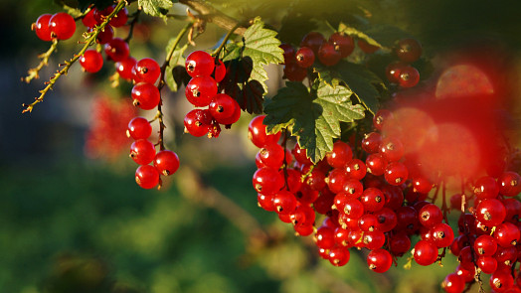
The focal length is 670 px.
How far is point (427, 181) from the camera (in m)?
0.213
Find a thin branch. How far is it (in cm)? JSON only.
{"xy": [163, 84], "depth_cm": 22.7}
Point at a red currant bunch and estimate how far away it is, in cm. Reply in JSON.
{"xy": [208, 96], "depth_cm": 21.0}
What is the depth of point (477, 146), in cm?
20.7
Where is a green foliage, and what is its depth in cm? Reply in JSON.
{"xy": [312, 114], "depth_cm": 21.7}
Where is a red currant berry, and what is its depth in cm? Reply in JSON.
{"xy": [490, 212], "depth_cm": 20.4}
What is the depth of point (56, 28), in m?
0.226
